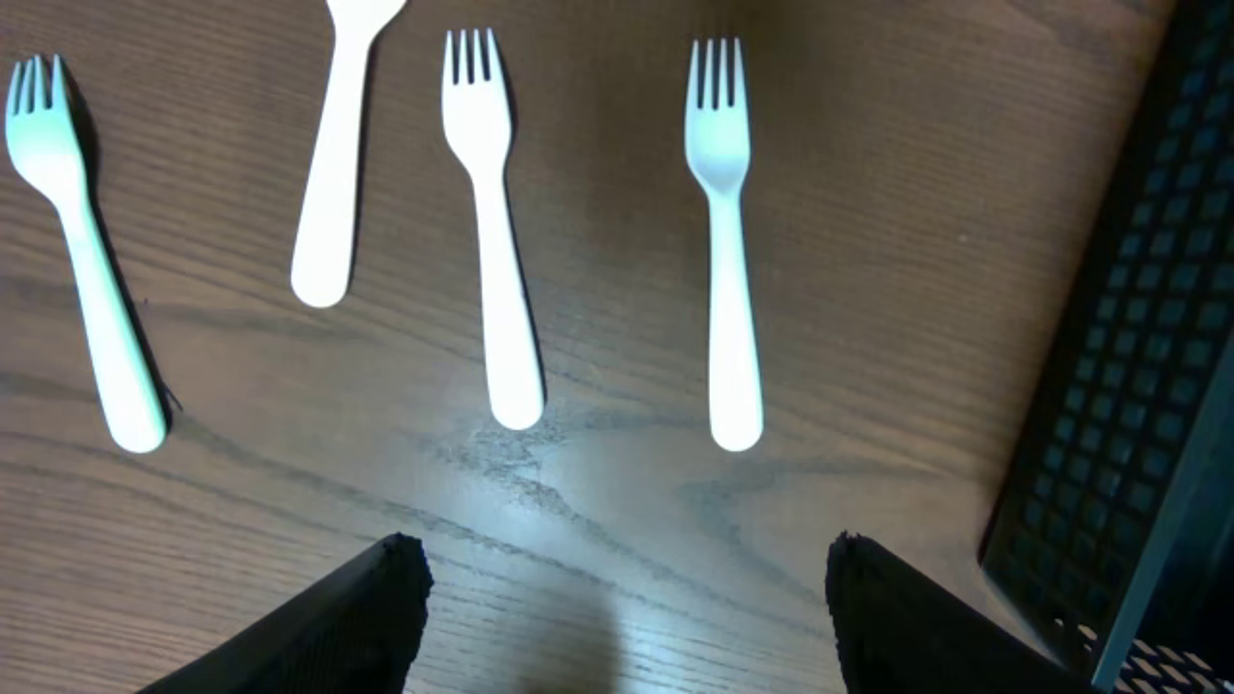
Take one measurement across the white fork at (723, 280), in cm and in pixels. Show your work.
Real size ≈ 16.5 cm
Opposite edges: (712, 41), (732, 450)
Size in pixels = √((732 − 712)² + (450 − 41)²) = 409 px
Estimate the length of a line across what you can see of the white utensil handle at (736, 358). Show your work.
Real size ≈ 10.3 cm
Opposite edges: (736, 201), (736, 450)
Size in pixels = 450 − 201 = 249 px
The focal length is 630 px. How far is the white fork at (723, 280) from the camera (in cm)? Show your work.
Depth = focal length × real size ÷ size in pixels = 630 × 16.5 ÷ 409 = 25.4 cm
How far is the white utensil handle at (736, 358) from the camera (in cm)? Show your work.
Depth = focal length × real size ÷ size in pixels = 630 × 10.3 ÷ 249 = 26.1 cm
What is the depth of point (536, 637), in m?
0.278
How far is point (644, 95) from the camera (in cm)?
24.7
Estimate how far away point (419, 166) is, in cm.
24.9
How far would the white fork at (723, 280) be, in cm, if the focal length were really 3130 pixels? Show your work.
Depth = focal length × real size ÷ size in pixels = 3130 × 16.5 ÷ 409 = 126.3 cm
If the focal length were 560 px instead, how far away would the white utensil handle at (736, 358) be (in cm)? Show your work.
Depth = focal length × real size ÷ size in pixels = 560 × 10.3 ÷ 249 = 23.2 cm
